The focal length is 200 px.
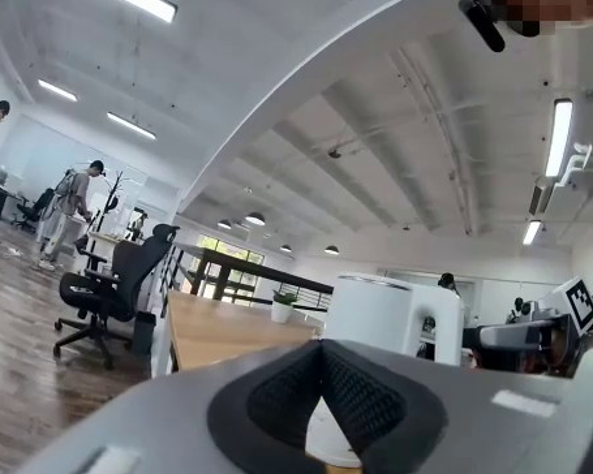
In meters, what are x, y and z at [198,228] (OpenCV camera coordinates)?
(-3.871, -0.353, 7.543)

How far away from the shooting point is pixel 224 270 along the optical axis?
1213mm

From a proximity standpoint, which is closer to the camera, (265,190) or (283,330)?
(283,330)

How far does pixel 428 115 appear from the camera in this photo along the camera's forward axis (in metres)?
2.037

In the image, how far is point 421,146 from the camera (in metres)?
2.952

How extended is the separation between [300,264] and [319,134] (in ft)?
18.488

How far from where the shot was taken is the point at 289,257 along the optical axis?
8666mm

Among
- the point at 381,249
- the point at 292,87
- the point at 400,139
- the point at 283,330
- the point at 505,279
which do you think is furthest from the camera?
the point at 381,249

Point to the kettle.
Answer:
[378,314]

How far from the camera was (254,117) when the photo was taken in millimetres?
1530

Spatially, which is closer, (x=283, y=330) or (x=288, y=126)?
(x=283, y=330)

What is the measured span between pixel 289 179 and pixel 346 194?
1763mm

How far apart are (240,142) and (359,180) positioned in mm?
3845

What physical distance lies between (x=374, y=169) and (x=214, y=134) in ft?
13.138

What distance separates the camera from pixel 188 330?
516mm

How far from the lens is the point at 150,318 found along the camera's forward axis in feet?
5.282

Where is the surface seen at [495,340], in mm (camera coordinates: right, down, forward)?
(185, 98, 115)

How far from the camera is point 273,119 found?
58.71 inches
